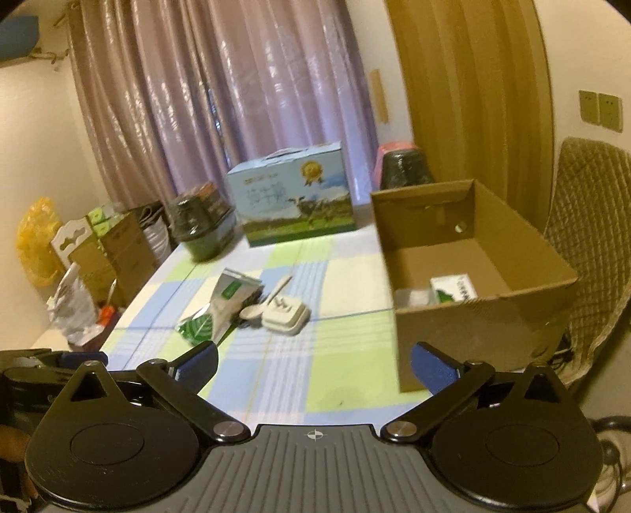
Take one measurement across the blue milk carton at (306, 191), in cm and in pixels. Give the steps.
True size: about 26.6 cm
Edges: (234, 203), (348, 185)
Size in pixels = sqrt((348 - 234)^2 + (203 - 185)^2) = 115 px
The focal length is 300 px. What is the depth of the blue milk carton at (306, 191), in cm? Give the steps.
Depth = focal length * true size / size in pixels = 300 * 26.6 / 115 = 69.4 cm
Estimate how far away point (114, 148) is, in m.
1.517
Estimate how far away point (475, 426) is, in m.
0.053
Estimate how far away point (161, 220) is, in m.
1.578
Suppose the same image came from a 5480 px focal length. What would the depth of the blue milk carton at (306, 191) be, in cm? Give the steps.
Depth = focal length * true size / size in pixels = 5480 * 26.6 / 115 = 1267.5 cm
